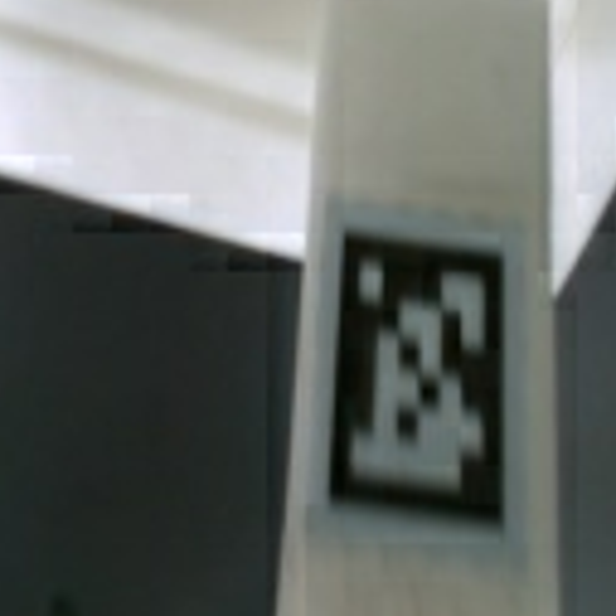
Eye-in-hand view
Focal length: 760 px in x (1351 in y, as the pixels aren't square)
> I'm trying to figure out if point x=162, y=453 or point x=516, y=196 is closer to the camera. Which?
point x=516, y=196
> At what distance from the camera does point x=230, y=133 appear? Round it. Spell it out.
fourteen centimetres
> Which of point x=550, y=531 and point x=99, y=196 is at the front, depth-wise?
point x=550, y=531
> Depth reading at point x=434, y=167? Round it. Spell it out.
ten centimetres
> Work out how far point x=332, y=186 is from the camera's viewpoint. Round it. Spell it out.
ten centimetres
